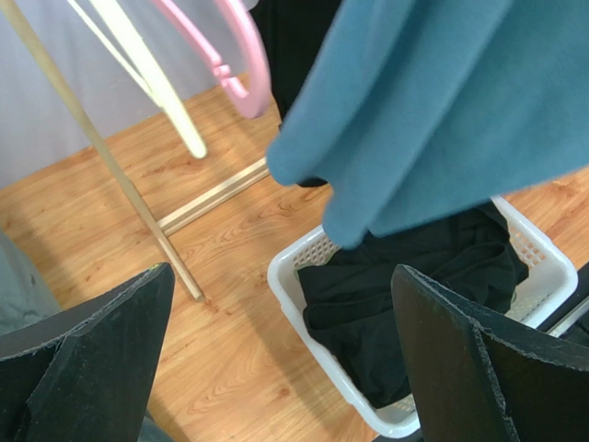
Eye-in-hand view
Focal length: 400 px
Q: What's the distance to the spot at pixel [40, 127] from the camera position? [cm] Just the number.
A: 68.6
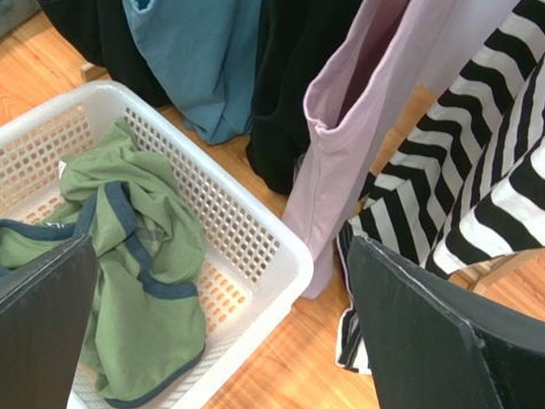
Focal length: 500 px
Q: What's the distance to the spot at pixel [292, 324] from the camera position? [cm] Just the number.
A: 58.7
